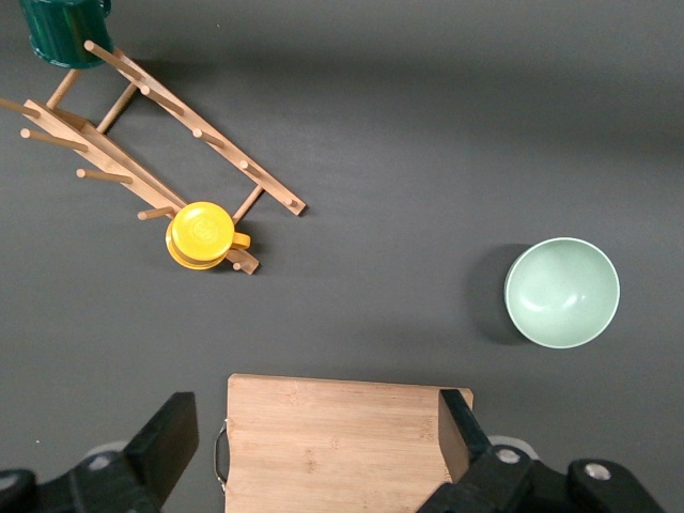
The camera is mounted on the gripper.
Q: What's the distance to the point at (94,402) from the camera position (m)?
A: 0.585 m
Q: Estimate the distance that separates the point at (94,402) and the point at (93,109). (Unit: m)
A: 0.408 m
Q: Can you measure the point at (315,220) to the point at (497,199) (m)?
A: 0.241 m
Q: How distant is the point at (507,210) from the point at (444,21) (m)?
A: 0.256 m
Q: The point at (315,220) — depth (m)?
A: 0.554 m
